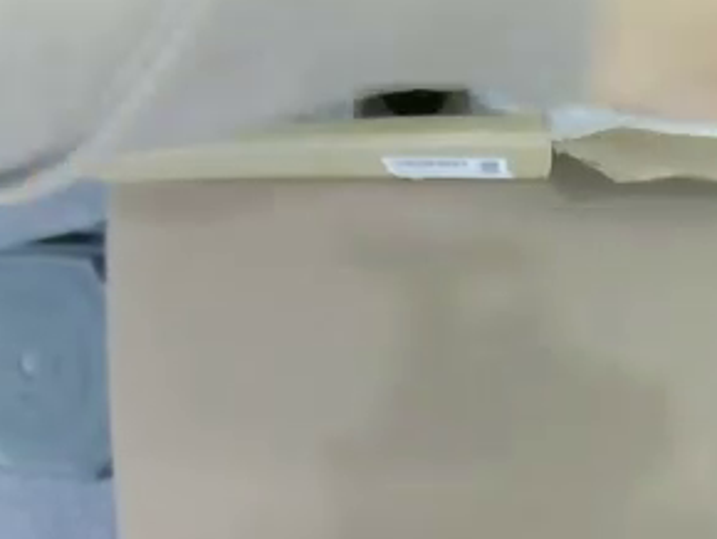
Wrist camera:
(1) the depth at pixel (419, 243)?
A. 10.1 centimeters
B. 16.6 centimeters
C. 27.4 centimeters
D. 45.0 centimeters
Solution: D
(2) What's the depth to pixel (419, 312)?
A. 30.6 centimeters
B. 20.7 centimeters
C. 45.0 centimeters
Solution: C
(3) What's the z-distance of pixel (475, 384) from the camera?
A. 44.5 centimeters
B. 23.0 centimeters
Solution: A
